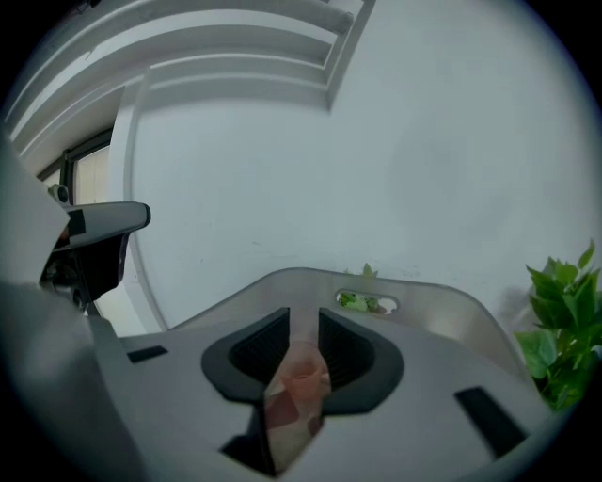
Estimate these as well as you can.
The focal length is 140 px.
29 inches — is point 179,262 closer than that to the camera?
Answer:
yes
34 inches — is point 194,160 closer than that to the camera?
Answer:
yes
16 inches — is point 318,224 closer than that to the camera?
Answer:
no
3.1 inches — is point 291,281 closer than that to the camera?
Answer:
no
